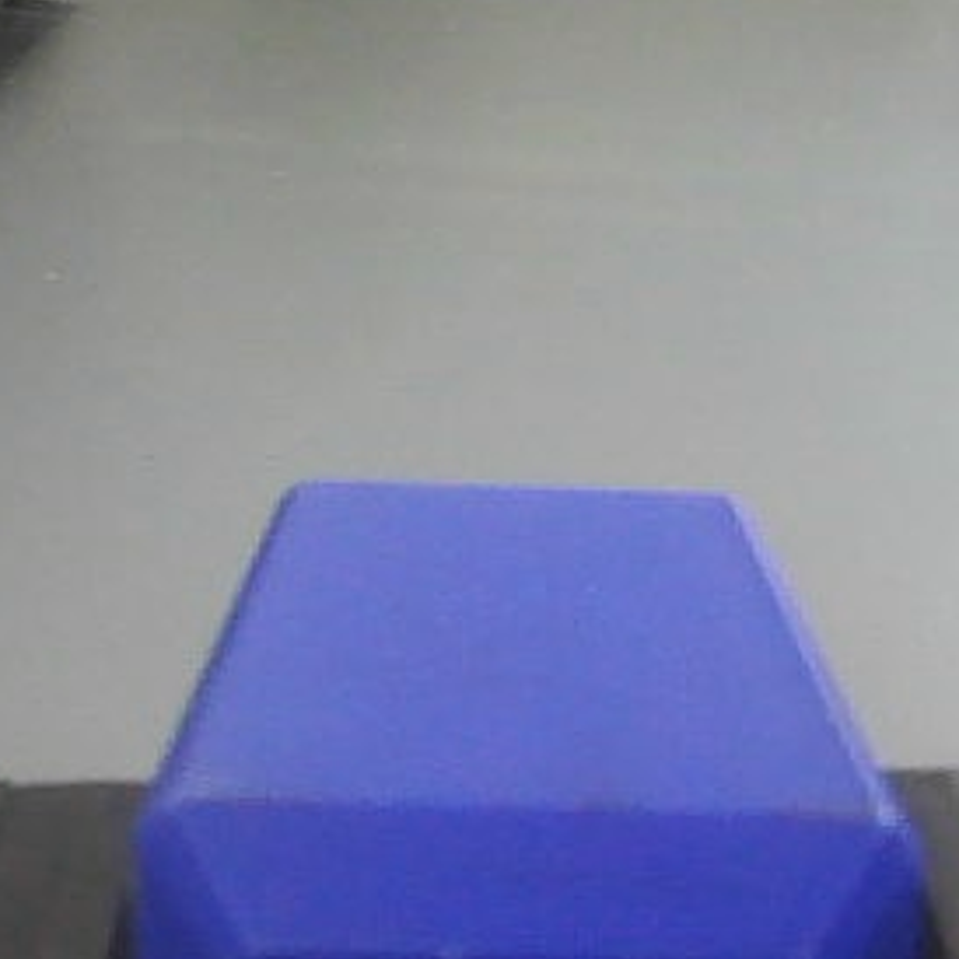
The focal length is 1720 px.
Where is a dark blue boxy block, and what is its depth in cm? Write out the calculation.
Position in the image: (530, 862)
Endpoints: (138, 903), (918, 903)
Apparent size = 918 - 138 = 780 px
Physical size ~ 4.1 cm
Depth = focal length * physical size / apparent size = 1720 * 4.1 / 780 = 9.0 cm
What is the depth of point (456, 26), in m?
2.926
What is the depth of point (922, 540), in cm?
176.3
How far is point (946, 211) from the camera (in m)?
2.336
